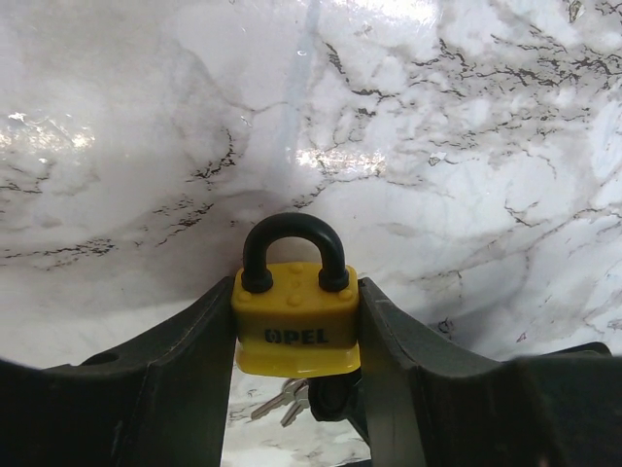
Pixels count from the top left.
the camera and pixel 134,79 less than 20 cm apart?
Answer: yes
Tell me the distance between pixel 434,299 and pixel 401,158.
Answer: about 84 mm
